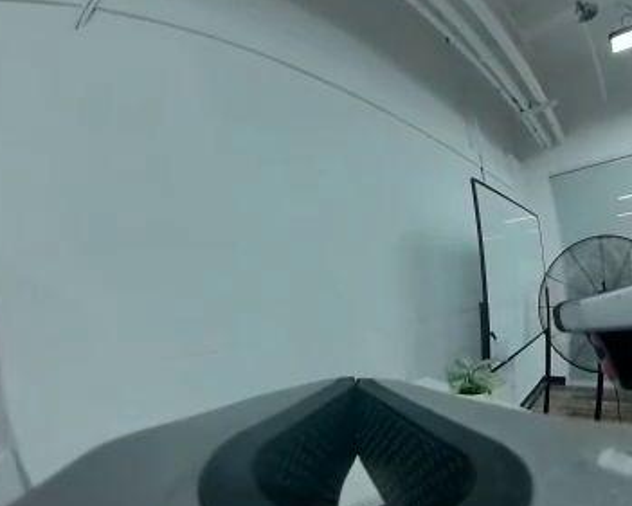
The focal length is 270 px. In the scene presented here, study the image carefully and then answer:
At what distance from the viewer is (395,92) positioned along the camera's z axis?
4.459 feet

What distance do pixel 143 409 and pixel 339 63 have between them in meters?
1.54

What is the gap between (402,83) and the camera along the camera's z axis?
142.7cm

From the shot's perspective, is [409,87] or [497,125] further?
[497,125]

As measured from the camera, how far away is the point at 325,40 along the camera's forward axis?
1134 millimetres

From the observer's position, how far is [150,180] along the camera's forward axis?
2.273 ft

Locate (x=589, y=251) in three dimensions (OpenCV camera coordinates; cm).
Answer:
(148.2, 0.1, 105.7)

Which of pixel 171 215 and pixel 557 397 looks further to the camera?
pixel 557 397

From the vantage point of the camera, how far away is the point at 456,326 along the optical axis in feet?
4.44

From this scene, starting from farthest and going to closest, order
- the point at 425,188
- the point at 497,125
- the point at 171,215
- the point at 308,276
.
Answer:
the point at 497,125, the point at 425,188, the point at 308,276, the point at 171,215

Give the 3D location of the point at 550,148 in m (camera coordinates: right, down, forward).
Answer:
(2.581, -1.171, 2.258)

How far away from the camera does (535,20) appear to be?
154.4 centimetres

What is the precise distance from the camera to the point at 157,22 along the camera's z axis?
28.28 inches

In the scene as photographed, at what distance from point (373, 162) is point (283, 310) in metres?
0.76

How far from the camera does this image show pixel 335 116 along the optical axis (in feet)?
3.57

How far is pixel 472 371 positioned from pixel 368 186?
92.2 cm

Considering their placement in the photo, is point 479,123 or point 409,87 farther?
point 479,123

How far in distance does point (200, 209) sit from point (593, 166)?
343.3cm

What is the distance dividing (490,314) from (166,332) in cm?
118.0

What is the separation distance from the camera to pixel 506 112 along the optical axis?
8.417 feet

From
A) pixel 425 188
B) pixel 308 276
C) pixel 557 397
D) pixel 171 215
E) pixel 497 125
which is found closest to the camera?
pixel 171 215

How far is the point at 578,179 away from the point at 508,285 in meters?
2.17

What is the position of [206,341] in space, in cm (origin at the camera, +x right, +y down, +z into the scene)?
(-30.5, 24.3, 71.8)
